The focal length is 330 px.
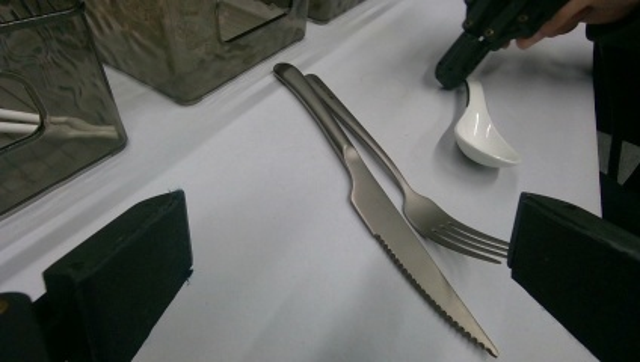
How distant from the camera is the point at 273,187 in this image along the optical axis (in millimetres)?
185

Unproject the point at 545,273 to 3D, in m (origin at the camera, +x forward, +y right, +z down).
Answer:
(0.076, 0.053, 0.022)

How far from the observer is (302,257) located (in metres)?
0.159

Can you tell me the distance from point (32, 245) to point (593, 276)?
0.200 meters

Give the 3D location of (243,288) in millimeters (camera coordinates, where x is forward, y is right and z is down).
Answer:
(145, -34, 48)

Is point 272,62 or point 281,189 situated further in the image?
point 272,62

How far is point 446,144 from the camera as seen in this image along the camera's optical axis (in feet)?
0.759

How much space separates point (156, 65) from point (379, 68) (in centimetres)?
17.9

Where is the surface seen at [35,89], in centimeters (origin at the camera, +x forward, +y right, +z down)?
(13.7, -12.0, -3.9)

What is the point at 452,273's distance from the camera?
0.535 ft

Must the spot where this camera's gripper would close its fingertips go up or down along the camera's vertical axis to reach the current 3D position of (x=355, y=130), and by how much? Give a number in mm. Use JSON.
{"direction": "up", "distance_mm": 42}

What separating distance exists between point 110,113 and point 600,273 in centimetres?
20.8

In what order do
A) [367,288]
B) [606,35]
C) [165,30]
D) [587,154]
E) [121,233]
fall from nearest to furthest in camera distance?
[121,233] < [367,288] < [165,30] < [587,154] < [606,35]

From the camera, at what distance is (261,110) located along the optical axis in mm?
229

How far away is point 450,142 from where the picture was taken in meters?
0.233

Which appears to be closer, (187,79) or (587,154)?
(187,79)

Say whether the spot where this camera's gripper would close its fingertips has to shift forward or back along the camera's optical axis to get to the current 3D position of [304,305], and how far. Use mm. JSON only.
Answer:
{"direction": "forward", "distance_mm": 30}

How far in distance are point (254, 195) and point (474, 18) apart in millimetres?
222

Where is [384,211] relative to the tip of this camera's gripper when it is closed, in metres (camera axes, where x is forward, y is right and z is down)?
(0.066, 0.025, 0.009)

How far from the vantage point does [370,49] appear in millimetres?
311

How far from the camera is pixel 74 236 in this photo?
15.0cm

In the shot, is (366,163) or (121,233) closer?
(121,233)

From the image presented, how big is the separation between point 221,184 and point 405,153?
0.119 metres

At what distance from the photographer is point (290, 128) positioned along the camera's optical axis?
0.721ft

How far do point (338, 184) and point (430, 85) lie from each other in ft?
0.492

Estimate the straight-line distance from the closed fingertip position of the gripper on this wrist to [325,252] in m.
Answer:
0.056

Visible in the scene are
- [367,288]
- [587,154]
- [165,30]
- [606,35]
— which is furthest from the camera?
[606,35]
